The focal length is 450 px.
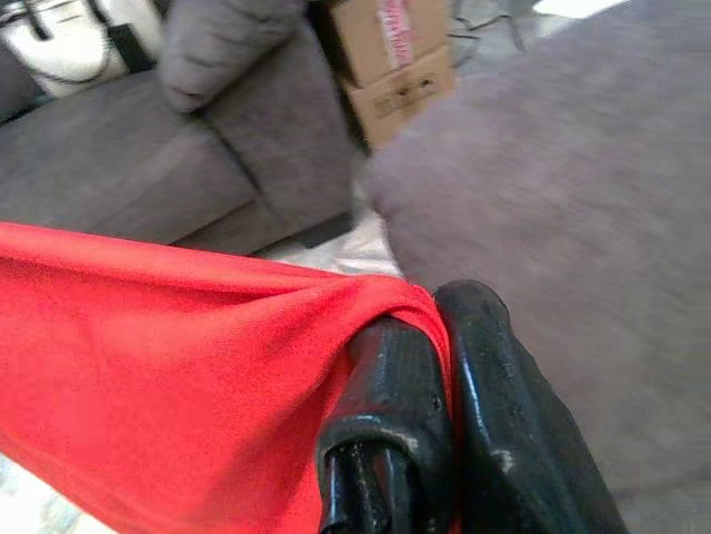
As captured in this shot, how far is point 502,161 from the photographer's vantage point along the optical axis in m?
0.252

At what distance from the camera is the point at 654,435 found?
218 mm

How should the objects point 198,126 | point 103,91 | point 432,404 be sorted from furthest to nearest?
point 103,91 > point 198,126 > point 432,404

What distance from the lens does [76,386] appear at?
16.9 cm

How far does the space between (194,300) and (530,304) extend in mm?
172

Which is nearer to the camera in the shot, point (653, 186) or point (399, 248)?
point (653, 186)

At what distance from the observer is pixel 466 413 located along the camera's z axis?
62mm

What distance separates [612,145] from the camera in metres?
0.233

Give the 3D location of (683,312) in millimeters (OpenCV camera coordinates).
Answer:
(154, 23, 209)

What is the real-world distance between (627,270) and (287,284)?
190mm

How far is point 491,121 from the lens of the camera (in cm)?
27.0

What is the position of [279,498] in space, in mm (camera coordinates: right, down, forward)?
(-20, 62, 118)

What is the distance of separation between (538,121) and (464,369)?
23.0 centimetres

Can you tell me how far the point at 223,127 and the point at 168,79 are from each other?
0.116 metres

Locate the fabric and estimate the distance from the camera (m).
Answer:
[200,366], 0.106 m

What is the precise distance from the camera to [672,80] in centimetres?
23.9

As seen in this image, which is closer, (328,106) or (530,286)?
(530,286)

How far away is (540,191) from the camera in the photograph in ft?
0.777
